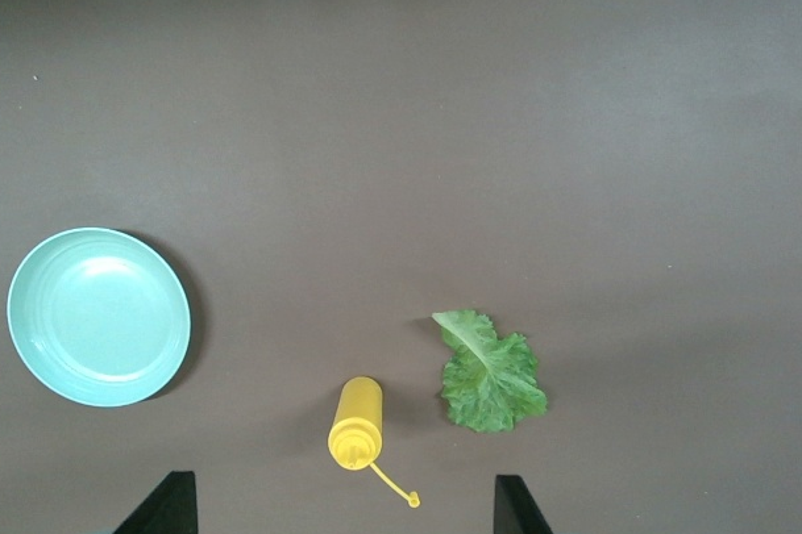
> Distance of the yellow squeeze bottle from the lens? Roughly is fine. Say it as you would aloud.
Seventeen inches.
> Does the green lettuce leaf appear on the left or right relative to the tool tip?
Right.
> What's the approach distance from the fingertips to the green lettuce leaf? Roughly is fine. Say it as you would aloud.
Sixteen inches.
